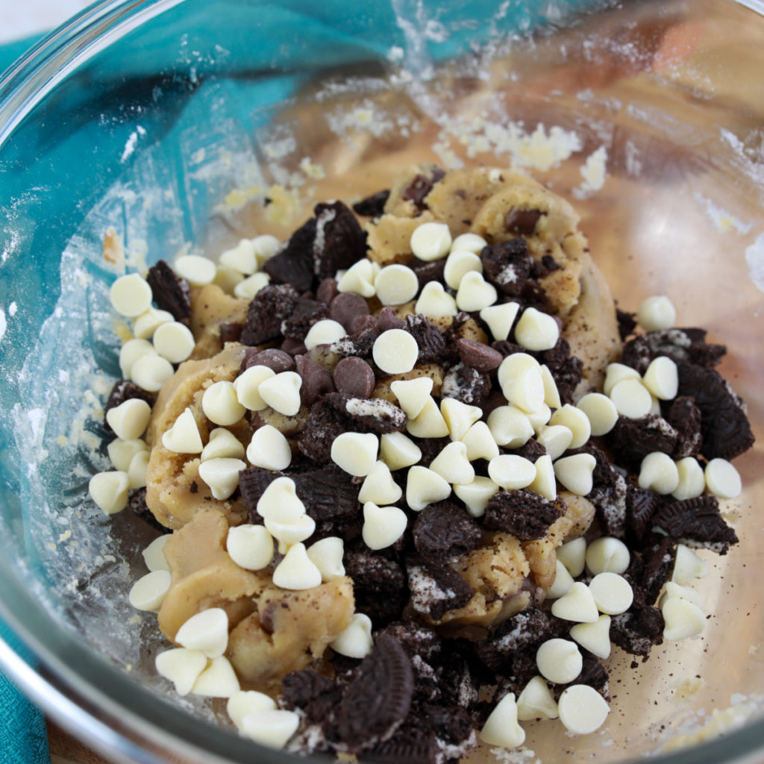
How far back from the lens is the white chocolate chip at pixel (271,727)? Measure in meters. 0.226 m
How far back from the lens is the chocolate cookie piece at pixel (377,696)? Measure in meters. 0.230 m
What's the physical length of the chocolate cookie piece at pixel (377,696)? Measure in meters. 0.025 m
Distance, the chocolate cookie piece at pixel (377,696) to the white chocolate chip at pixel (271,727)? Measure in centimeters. 2.4 cm
